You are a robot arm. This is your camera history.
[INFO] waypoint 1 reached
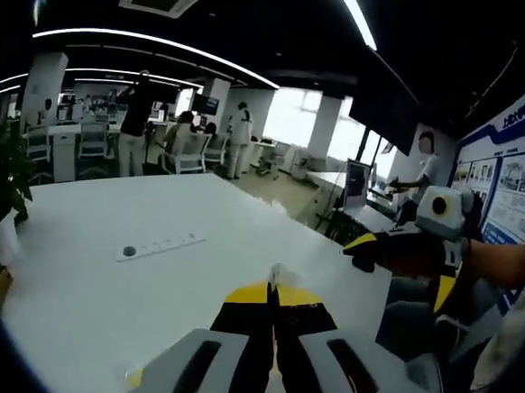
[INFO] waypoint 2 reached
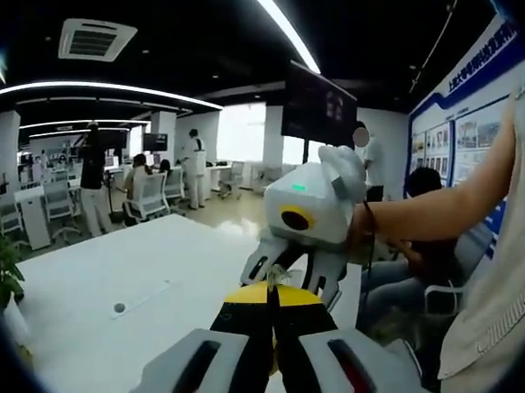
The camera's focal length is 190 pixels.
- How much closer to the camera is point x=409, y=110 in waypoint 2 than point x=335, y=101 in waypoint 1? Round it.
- 1.2 m.
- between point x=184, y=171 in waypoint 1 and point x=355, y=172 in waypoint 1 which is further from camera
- Point x=184, y=171 in waypoint 1.
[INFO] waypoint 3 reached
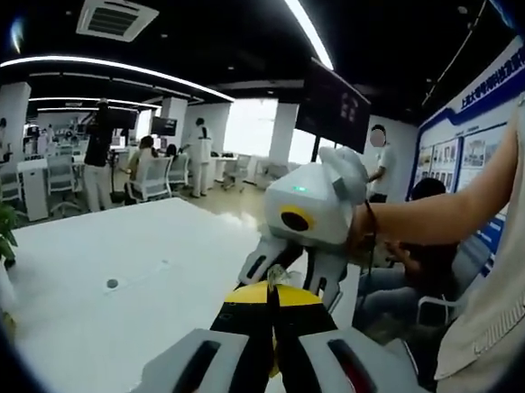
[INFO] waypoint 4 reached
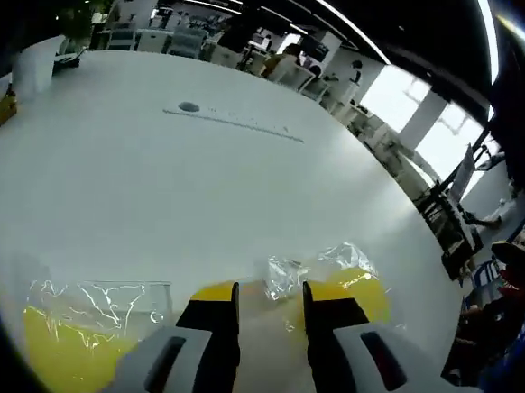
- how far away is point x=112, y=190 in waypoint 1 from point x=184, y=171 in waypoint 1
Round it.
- Around 1.8 m.
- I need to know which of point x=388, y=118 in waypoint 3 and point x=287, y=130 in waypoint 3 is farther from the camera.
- Point x=287, y=130 in waypoint 3.
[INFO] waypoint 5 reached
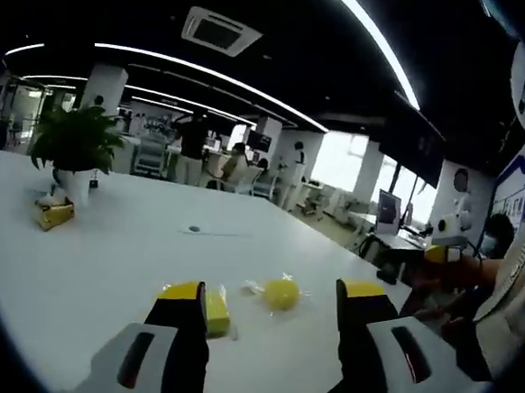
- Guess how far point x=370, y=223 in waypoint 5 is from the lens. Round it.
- Around 2.0 m.
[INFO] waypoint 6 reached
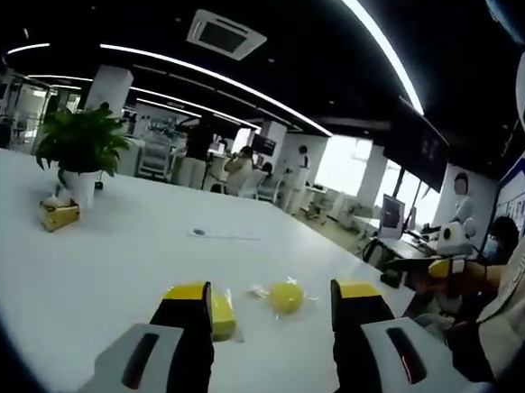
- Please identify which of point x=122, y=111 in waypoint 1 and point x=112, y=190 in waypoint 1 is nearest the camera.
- Point x=112, y=190 in waypoint 1.
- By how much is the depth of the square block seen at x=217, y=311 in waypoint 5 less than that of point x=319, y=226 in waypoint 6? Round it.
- 4.1 m.
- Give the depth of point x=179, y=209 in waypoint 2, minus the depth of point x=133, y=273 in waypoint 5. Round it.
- 3.3 m.
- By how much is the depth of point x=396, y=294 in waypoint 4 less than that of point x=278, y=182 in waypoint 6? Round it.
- 3.4 m.
